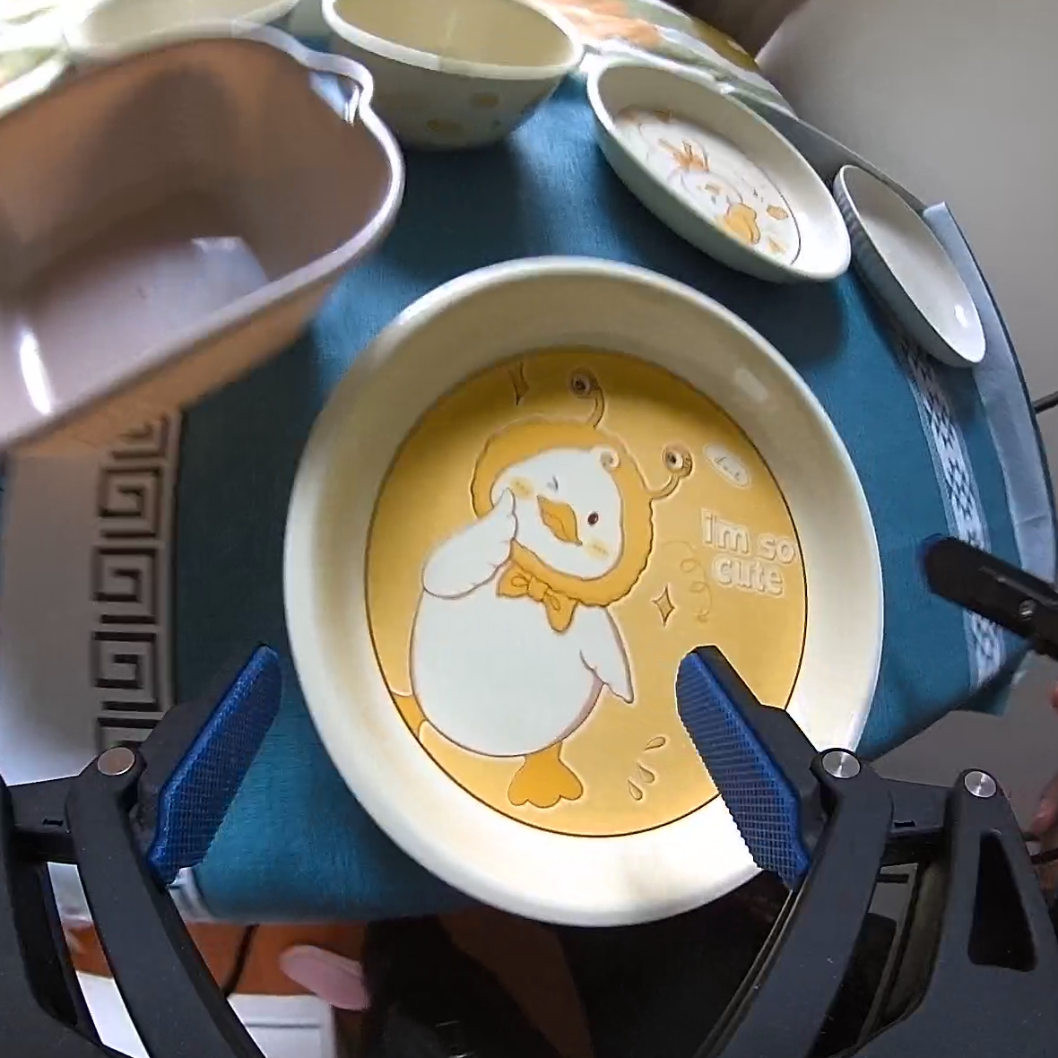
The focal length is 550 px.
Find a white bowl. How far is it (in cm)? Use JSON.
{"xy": [692, 151], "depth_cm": 26.7}
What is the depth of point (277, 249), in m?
0.167
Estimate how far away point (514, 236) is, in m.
0.209
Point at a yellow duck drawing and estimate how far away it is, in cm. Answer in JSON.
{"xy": [517, 646], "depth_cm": 15.6}
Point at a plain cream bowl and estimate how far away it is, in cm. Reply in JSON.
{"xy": [463, 63], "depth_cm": 15.2}
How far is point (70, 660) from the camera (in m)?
0.123
